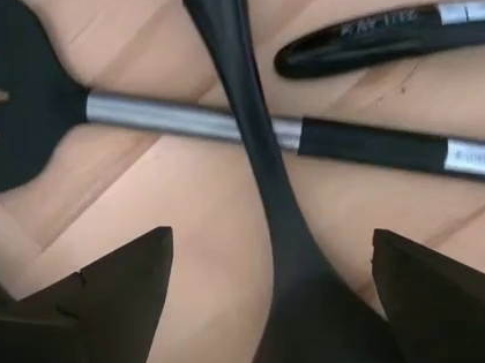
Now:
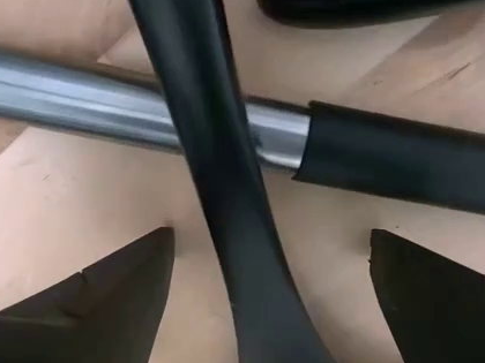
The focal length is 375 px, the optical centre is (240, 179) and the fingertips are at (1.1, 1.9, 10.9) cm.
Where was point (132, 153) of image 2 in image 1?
[214, 146]
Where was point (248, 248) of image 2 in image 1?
[278, 198]
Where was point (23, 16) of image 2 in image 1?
[162, 82]
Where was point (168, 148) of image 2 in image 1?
[232, 141]
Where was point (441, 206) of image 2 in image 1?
[376, 167]
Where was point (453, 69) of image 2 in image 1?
[379, 96]
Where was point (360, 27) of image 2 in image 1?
[328, 78]
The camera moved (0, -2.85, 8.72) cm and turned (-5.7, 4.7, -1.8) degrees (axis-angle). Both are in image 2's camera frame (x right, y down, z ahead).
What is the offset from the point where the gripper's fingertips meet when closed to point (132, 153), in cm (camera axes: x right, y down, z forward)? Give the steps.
In image 1: (214, 146)
Lens distortion: small
Without the rotation = (214, 146) rotated by (5.7, -4.7, 1.8) degrees = (184, 106)
Shift in x = 184 - 132 = 52 px
Pixels from centre = 184 - 240 = -56 px
Depth = (focal length * move right - pixels from centre * move ahead) / shift = (375 * 0 - (-56) * 8.72) / 52 = (0 - (-488.32)) / 52 = 488.32 / 52 = 9.4 cm
Right of the camera = (x - centre x) * depth / focal length = (132 - 240) * 9.4 / 375 = -2.7 cm
Down from the camera = (y - centre y) * depth / focal length = (153 - 179) * 9.4 / 375 = -0.7 cm
Offset = (right, down, depth) - fingertips = (-2.7, -0.7, 9.4) - (1.1, 1.9, 10.9) = (-3.8, -2.6, -1.5) cm
Between the fingers? no
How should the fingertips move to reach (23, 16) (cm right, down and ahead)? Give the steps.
In image 1: (162, 82)
Lens distortion: small
Without the rotation = (162, 82) rotated by (5.7, -4.7, 1.8) degrees = (130, 35)
Shift in x = 130 - 23 = 107 px
Pixels from centre = 130 - 240 = -110 px
Depth = (focal length * move right - pixels from centre * move ahead) / shift = (375 * 0 - (-110) * 8.72) / 107 = (0 - (-959.2)) / 107 = 959.2 / 107 = 9.0 cm
Right of the camera ≈ -5.3 cm
Down from the camera ≈ -4.0 cm
Offset = (right, down, depth) - fingertips = (-5.3, -4.0, 9.0) - (1.1, 1.9, 10.9) = (-6.4, -5.9, -1.9) cm
Between the fingers? no
